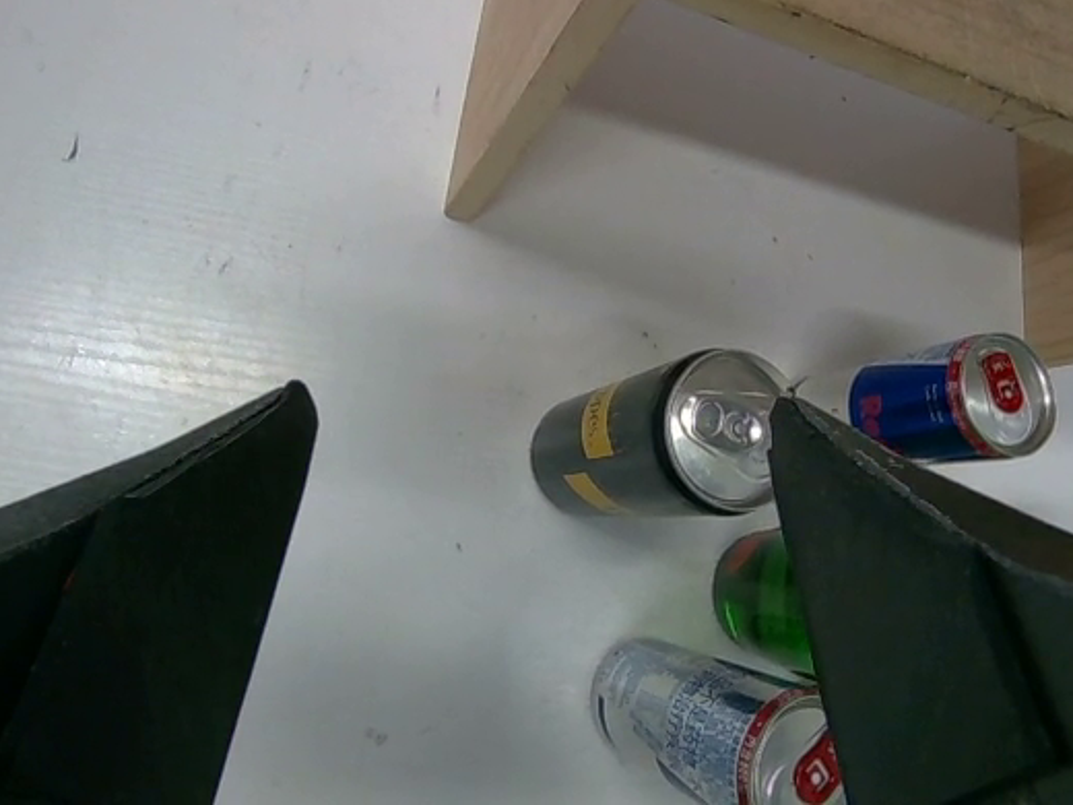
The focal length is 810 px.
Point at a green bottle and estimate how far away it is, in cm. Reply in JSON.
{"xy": [754, 593], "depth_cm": 37.4}
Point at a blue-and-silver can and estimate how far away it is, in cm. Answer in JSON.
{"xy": [974, 397], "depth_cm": 32.6}
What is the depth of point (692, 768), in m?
0.29
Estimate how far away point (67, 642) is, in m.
0.08
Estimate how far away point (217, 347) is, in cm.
34.8
